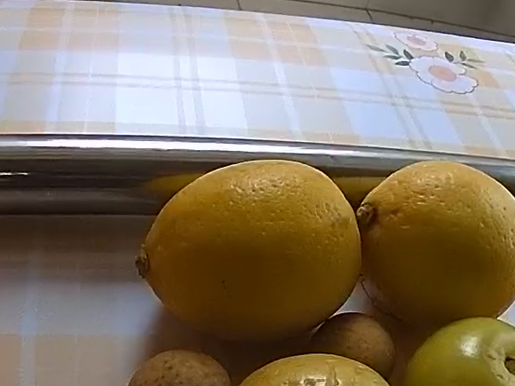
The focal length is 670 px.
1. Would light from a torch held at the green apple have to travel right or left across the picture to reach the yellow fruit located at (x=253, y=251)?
left
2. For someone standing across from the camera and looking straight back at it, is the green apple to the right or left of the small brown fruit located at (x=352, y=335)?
left
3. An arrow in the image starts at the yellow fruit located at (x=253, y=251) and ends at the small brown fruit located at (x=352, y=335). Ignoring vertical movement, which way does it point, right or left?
right
